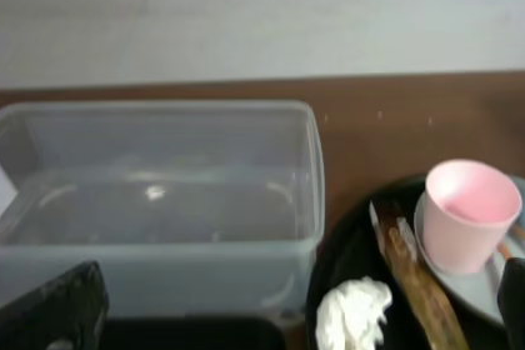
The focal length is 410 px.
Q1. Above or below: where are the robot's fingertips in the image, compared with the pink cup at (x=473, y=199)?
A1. Below

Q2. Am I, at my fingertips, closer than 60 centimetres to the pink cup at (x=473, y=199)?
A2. Yes

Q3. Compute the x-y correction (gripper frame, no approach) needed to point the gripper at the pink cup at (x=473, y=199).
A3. Right 15.3 centimetres, then down 14.0 centimetres

